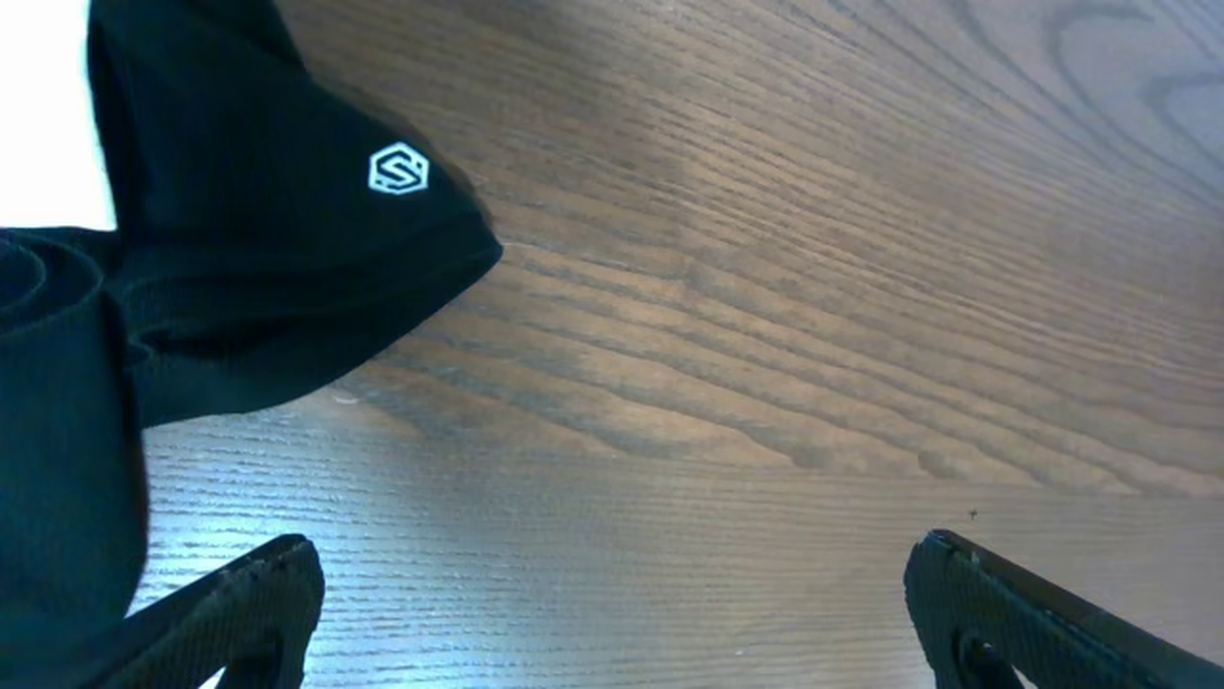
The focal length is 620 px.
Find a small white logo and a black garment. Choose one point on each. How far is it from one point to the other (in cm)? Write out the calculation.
Small white logo: pixel (396, 163), depth ~ 18.9 cm
Black garment: pixel (270, 268), depth ~ 17.3 cm
Offset across the image ~ 4.5 cm
Depth offset = 18.9 - 17.3 = 1.6 cm
Distance = sqrt(offset across the image**2 + depth offset**2) = sqrt(4.5**2 + 1.6**2) = 4.8 cm
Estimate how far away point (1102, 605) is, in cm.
38.4
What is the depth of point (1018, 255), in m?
0.333
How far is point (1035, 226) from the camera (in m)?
0.338
